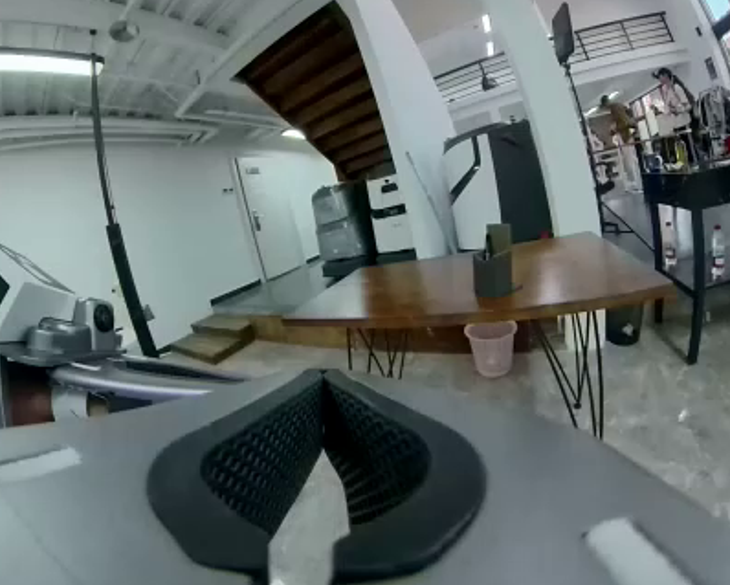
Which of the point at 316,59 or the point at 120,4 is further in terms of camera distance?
the point at 316,59

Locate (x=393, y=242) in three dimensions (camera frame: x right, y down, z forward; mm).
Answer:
(268, -449, 2540)

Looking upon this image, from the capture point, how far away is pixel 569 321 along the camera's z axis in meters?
1.323

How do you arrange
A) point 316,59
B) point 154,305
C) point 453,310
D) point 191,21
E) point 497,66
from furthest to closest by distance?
point 497,66 → point 154,305 → point 316,59 → point 191,21 → point 453,310

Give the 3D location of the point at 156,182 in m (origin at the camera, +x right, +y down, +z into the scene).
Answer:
(-2.442, -1.199, 2.519)

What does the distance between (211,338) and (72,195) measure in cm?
211.4

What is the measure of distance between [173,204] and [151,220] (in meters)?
0.356

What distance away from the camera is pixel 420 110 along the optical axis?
200.0 cm

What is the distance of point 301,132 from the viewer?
2.830 m

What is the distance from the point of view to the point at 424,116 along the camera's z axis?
2.053m

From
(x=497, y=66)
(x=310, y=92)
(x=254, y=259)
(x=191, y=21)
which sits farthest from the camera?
(x=497, y=66)

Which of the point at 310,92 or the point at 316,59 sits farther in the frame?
the point at 310,92

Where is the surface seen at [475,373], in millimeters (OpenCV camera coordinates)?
(612, 457, 1539)

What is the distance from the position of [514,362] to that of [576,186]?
3.156 ft

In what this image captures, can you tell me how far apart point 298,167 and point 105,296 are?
143.00 inches

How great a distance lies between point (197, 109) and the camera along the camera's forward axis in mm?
2286

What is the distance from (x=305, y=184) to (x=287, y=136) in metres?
0.937

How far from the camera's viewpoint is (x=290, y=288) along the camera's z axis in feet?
10.787

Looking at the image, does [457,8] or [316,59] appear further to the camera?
[457,8]

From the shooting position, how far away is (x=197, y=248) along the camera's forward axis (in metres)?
3.025

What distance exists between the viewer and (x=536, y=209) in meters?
1.574

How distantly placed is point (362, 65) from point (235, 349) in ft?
9.665

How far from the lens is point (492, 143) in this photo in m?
1.550
